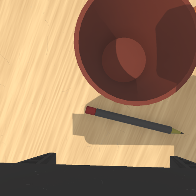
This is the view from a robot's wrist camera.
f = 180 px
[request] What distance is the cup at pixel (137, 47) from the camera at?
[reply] About 0.205 meters.
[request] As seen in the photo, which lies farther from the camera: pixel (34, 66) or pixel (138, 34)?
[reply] Pixel (34, 66) is further.
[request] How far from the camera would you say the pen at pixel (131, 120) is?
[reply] Close to 0.208 meters.
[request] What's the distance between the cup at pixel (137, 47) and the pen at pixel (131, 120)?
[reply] Somewhere around 0.084 meters.
